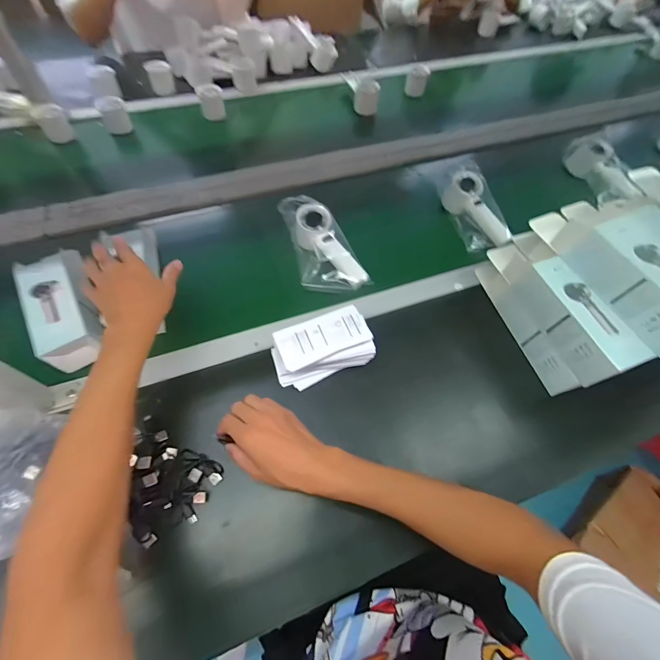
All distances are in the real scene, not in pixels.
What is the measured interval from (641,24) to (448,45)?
75.4 centimetres

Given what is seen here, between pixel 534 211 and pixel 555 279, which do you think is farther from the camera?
pixel 534 211

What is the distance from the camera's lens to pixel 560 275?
43.6cm

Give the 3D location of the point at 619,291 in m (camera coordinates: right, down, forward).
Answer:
(0.342, -0.046, 0.391)

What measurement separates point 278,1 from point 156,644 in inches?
61.36

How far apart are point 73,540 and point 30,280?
1.301 feet

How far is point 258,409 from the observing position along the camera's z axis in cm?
38.4

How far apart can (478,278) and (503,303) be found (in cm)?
6.8

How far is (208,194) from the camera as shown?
72.9 centimetres

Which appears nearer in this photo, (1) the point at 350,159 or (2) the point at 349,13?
(1) the point at 350,159

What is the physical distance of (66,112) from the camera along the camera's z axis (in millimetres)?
772

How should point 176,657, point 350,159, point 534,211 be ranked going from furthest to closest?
point 534,211 > point 350,159 > point 176,657

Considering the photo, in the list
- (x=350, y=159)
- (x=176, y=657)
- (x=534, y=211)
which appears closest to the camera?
(x=176, y=657)

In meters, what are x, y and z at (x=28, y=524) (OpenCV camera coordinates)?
(-0.223, 0.144, 0.244)

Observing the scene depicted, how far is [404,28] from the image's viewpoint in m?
1.25

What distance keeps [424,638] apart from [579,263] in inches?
18.16

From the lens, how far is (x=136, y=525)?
362 millimetres

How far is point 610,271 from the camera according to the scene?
0.40m

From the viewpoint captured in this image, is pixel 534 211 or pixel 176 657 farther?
pixel 534 211

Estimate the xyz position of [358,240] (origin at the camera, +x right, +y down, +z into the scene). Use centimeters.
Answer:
(6.1, -19.0, 70.4)

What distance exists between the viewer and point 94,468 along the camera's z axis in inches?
10.83

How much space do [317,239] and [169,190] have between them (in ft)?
1.26

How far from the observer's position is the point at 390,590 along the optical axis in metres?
0.43
